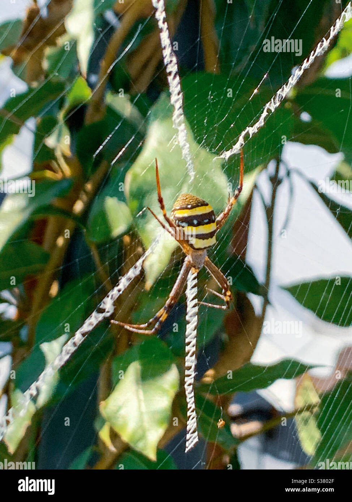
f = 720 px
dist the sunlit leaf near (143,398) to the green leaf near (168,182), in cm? 6.0 centimeters
